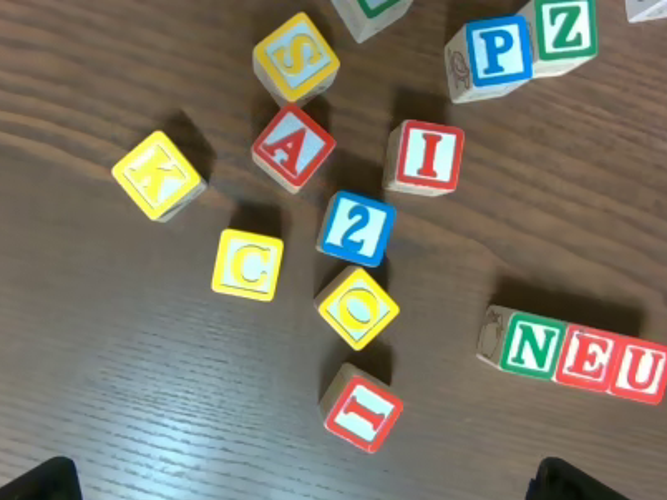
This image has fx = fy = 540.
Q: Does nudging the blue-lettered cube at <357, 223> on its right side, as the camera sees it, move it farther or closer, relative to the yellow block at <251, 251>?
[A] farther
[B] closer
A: B
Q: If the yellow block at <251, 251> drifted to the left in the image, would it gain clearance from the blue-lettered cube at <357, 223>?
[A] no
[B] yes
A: B
